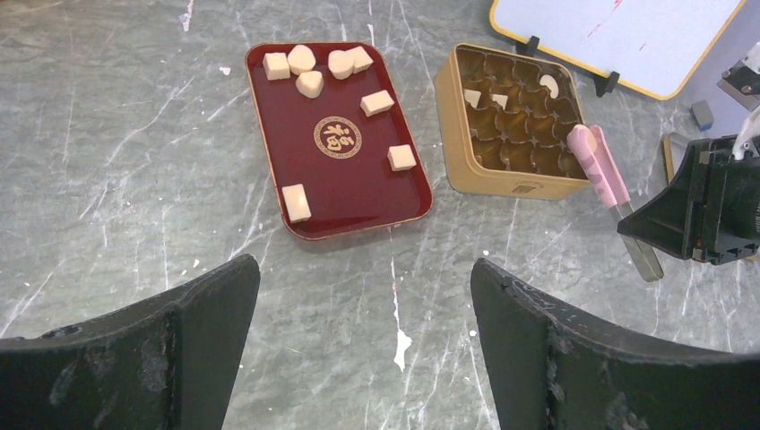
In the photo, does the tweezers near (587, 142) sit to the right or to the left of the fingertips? right
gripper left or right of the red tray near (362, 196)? right
